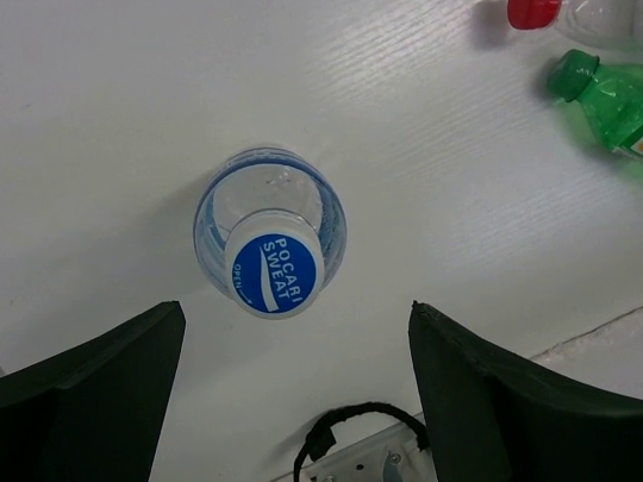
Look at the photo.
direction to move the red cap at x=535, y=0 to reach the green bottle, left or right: right
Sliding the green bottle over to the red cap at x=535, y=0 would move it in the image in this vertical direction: up.
